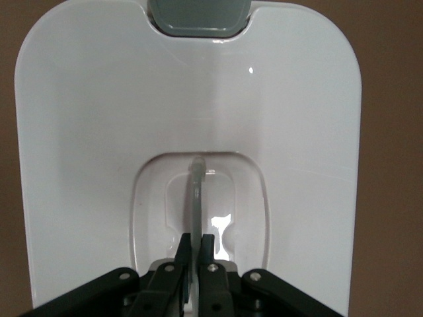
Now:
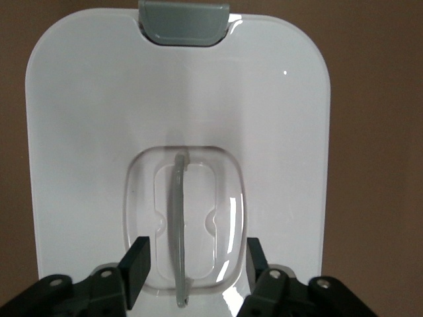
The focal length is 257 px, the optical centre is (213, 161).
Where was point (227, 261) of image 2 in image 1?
hidden
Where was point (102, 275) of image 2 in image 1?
on the gripper
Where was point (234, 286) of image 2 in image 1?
hidden
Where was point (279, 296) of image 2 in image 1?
on the gripper
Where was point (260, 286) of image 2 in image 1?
on the gripper
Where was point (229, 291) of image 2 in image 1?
hidden
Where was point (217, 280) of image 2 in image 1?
hidden
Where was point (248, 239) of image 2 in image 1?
on the gripper
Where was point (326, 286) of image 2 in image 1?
on the gripper
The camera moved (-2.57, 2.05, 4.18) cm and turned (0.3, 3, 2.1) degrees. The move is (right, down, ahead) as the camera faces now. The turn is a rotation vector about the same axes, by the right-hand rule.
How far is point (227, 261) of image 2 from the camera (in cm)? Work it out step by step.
In image 1: hidden, so can't triangulate
Depth by eye ≈ 21.3 cm
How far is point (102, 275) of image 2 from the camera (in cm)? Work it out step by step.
In image 1: it moves with the camera, so can't triangulate
Depth by eye ≈ 11.3 cm
